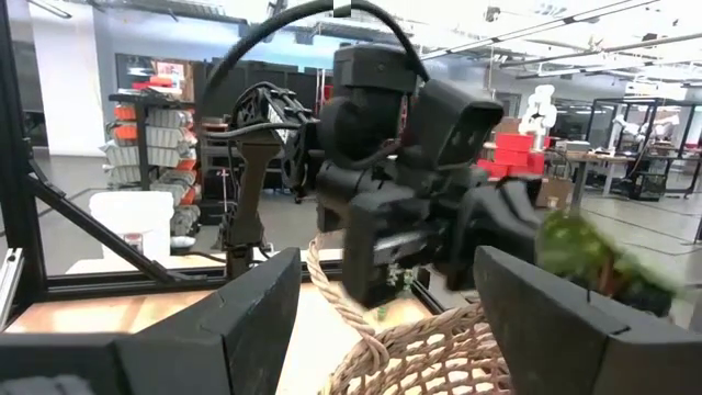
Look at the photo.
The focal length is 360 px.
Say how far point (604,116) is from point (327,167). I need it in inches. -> about 237.9in
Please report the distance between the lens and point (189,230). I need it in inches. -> about 109.0in
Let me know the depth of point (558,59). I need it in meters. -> about 4.941m
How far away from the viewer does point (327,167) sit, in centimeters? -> about 28.4cm
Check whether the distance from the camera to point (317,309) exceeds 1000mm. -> no
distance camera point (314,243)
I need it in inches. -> about 12.5in
